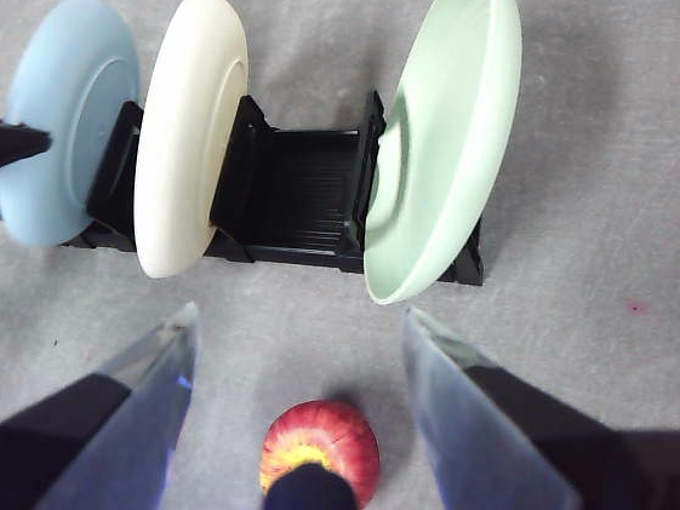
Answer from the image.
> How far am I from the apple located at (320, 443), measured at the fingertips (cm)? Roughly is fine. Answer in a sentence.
I'd put it at 21 cm.
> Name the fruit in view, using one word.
Apple
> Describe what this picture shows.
A black rack holding a blue plate, a cream plate and a pale green bowl stands on a gray surface, with a red and yellow apple between the gripper's fingers in the foreground.
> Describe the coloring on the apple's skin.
The apple's skin is red with a yellow patch and streaks.
